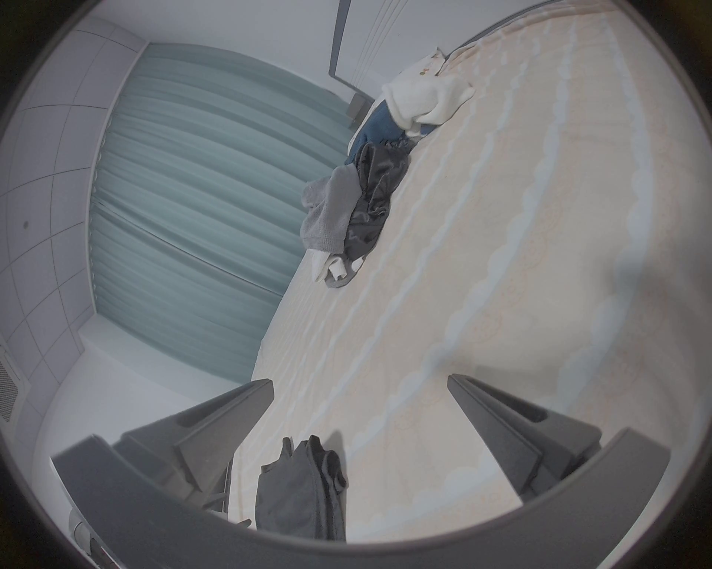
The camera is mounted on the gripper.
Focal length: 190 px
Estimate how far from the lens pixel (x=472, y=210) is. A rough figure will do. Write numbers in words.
fifteen centimetres
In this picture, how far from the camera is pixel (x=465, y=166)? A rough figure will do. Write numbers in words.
eighteen centimetres
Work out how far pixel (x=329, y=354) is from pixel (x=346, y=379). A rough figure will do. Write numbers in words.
eight centimetres
